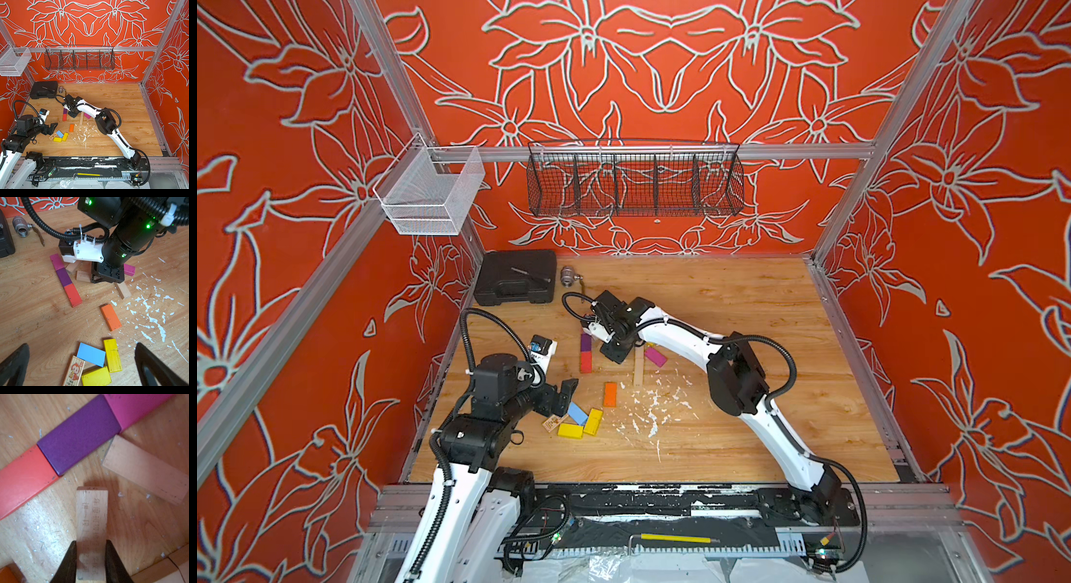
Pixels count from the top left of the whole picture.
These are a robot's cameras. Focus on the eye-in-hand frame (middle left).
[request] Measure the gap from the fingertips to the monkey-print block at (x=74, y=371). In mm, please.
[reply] 169
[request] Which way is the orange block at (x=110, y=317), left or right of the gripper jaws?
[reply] right
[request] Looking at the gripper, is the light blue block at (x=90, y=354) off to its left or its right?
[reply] right
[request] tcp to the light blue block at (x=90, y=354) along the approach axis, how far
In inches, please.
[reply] 3.4
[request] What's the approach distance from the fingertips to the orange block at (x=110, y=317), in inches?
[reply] 5.9
